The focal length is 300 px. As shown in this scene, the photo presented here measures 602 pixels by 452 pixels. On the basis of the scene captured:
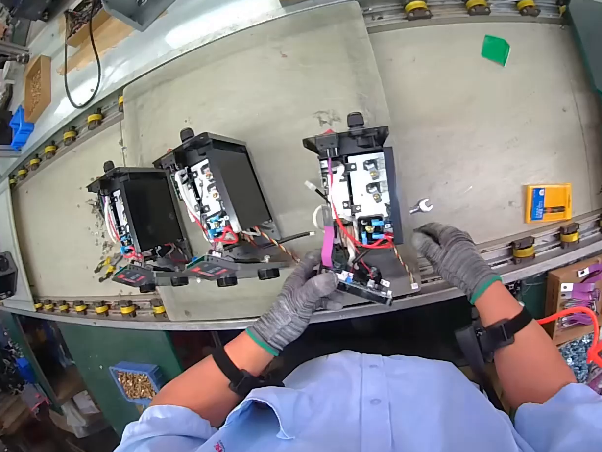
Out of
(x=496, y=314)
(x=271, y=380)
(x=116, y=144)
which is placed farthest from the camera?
(x=116, y=144)

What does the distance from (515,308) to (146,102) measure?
818 mm

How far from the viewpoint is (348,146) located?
1.313ft

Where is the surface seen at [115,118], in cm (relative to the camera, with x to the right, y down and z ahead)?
(-54.1, -29.0, 70.3)

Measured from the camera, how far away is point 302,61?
0.513 m

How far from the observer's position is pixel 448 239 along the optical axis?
405 mm

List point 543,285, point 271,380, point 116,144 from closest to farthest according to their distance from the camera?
point 271,380 < point 543,285 < point 116,144

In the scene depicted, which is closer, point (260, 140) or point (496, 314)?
point (496, 314)

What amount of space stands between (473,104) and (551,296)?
0.451m

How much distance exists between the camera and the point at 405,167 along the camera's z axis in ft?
1.902

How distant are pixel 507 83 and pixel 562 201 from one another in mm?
307

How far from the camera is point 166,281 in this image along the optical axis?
2.254 ft

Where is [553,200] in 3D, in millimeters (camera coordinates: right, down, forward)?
(563, -47, 497)

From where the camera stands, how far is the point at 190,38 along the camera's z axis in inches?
21.64

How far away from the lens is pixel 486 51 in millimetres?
485

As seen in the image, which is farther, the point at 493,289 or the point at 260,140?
the point at 260,140

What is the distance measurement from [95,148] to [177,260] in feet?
1.530

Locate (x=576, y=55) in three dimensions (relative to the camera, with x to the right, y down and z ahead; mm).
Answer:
(678, -418, 412)

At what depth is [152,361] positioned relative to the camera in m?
0.717

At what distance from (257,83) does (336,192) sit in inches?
11.88

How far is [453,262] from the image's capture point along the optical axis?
378 millimetres

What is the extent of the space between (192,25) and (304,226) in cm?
52.4
